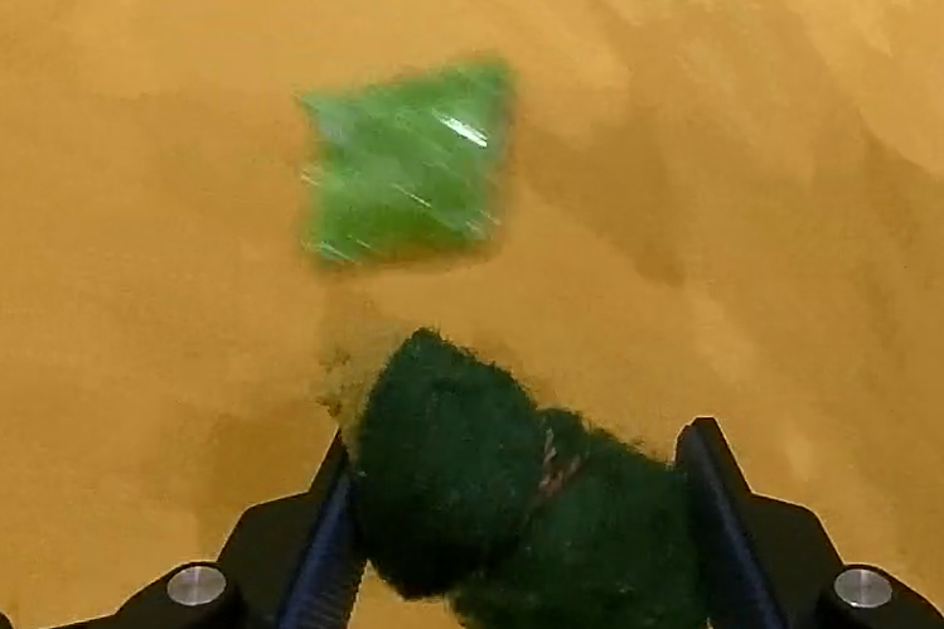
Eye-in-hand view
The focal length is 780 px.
Which way, left or right, should the crumpled bright green wrapper be dragged across the image to reach the yellow-orange patterned cloth @ (777, 120)?
right
Is the crumpled bright green wrapper too wide relative to a 10 cm gripper opening? Answer yes or no.
no
